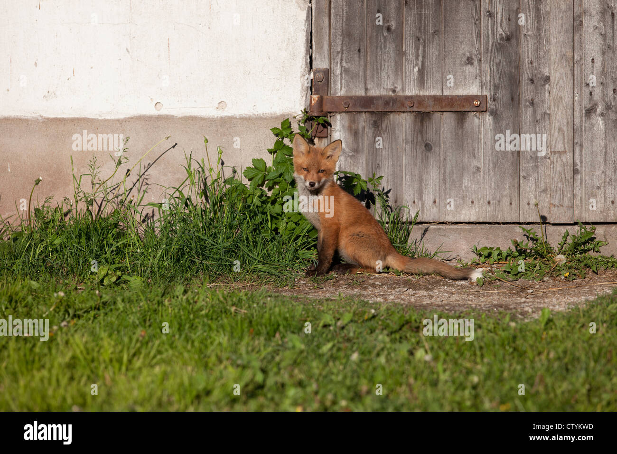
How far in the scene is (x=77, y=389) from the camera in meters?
1.94

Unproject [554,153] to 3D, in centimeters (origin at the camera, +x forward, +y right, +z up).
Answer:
(465, 244, 73)

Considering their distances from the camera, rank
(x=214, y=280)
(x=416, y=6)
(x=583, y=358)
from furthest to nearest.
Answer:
(x=416, y=6) → (x=214, y=280) → (x=583, y=358)

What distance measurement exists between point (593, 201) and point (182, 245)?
396 centimetres

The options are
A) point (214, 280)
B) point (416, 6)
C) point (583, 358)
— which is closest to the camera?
point (583, 358)

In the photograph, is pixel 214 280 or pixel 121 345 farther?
pixel 214 280

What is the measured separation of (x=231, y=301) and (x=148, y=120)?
249 cm

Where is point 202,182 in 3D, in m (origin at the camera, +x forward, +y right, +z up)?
(4.73, -1.07, 0.45)

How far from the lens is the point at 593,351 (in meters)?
2.31

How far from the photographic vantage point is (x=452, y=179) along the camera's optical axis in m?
4.71

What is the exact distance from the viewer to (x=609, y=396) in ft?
6.23

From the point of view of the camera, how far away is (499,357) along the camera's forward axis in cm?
229

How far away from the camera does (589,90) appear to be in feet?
15.0

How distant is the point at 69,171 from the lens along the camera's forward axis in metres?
4.71

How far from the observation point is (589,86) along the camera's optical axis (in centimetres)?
457

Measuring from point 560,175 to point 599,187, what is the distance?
0.39 metres

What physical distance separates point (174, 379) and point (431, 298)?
2.10 meters

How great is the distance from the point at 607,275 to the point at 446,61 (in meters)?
2.47

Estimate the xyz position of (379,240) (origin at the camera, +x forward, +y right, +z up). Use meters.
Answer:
(4.14, 0.63, -0.12)

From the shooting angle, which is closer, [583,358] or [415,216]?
[583,358]

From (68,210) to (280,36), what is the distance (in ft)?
8.89

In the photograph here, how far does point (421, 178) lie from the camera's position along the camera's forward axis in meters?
4.73
